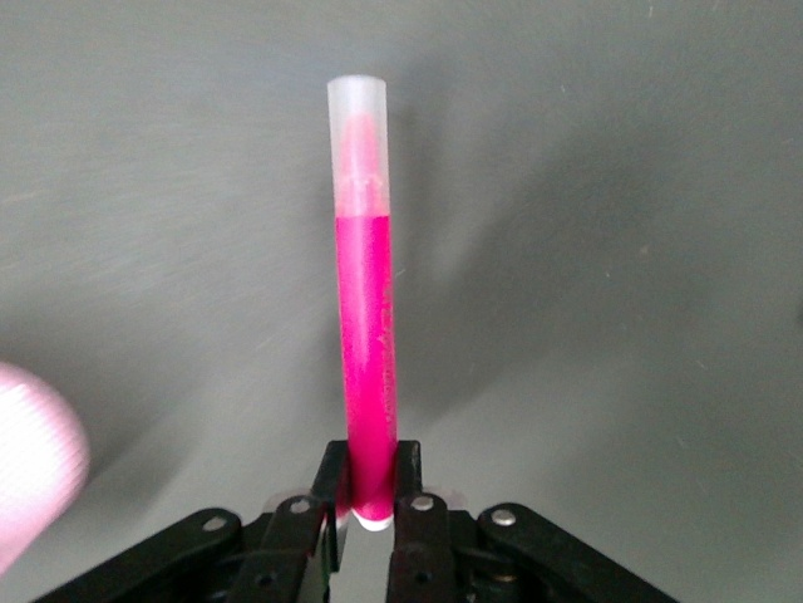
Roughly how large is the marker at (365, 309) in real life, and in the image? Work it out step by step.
True size: about 13.0 cm
Edges: (356, 75), (374, 531)
Size in the image = sqrt((374 - 356)^2 + (531 - 75)^2) = 456 px
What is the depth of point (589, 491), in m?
0.234
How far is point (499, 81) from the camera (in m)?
0.181
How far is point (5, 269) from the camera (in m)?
0.182
